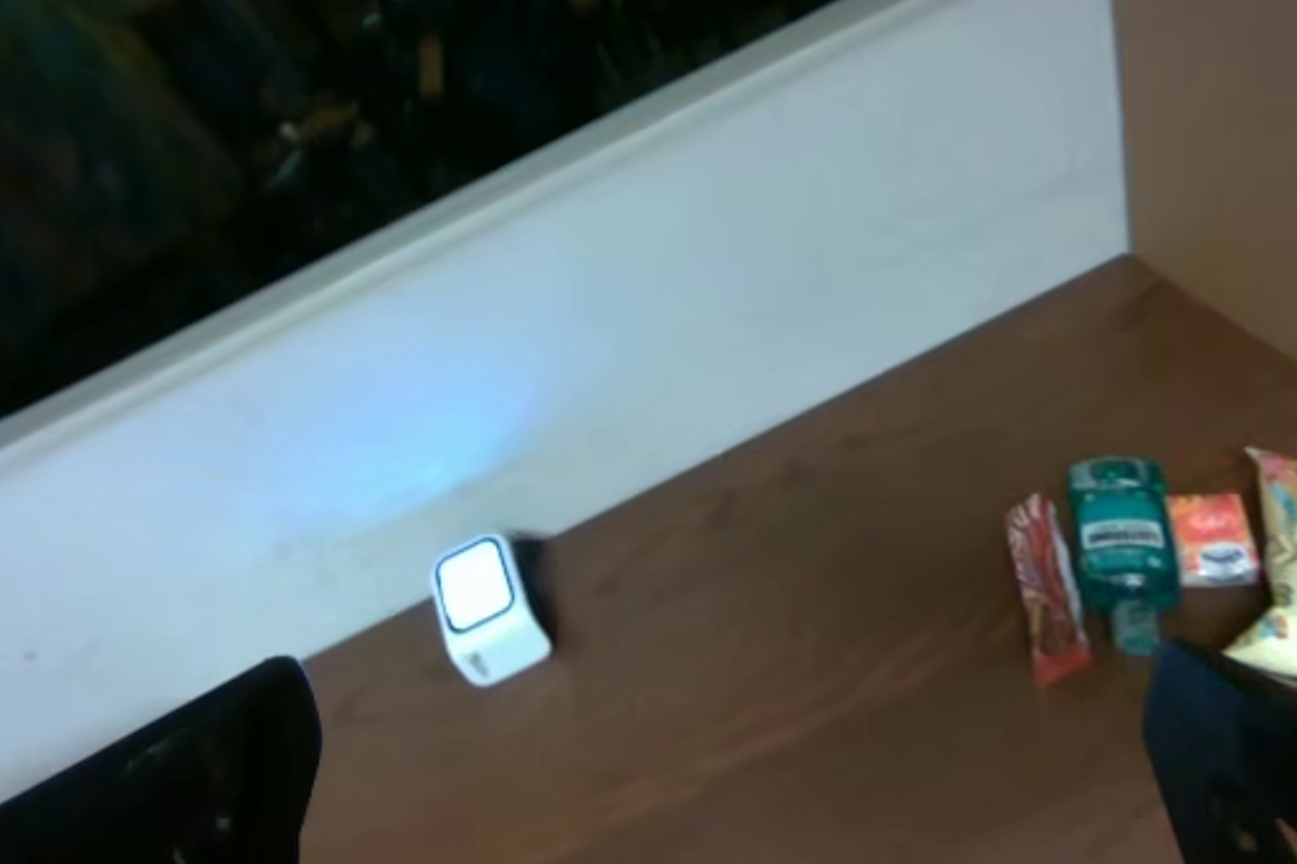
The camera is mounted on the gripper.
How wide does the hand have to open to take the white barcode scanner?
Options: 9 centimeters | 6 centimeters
9 centimeters
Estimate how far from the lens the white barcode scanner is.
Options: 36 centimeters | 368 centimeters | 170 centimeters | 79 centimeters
79 centimeters
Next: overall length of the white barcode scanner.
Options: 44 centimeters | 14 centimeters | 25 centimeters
14 centimeters
